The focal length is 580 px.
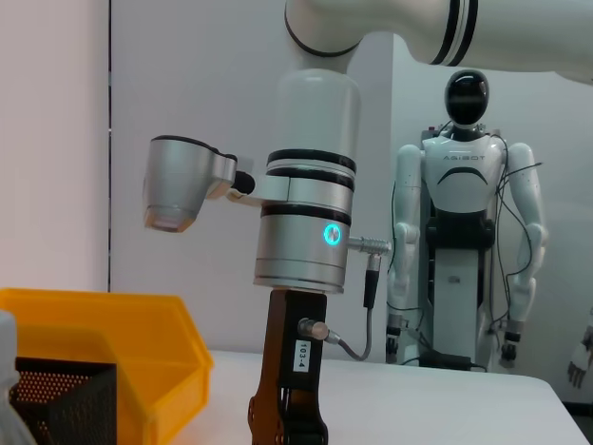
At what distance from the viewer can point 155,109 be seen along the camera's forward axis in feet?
2.658

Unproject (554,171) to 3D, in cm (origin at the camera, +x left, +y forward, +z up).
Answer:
(-105.2, 239.7, 20.8)

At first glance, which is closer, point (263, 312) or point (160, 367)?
point (160, 367)

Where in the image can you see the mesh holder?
(51, 406)

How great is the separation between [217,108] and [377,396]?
0.429 meters

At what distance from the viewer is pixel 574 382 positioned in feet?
6.882

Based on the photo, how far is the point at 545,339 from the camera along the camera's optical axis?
2.443 meters

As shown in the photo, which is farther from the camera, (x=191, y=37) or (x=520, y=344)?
(x=520, y=344)

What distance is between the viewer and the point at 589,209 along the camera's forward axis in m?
2.378

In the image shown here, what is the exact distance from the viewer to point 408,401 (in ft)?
1.983

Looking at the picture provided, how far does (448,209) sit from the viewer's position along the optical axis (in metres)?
2.220

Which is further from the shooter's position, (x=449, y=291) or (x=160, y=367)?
(x=449, y=291)

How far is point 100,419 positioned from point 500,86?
93.90 inches

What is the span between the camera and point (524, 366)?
246.8 centimetres

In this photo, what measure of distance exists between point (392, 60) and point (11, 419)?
681 millimetres

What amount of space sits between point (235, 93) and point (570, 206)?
2.008m

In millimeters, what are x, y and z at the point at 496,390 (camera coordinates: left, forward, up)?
(-221, 647, -186)

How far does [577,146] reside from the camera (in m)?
2.374

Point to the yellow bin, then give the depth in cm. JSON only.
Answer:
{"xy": [138, 349], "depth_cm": 52.1}
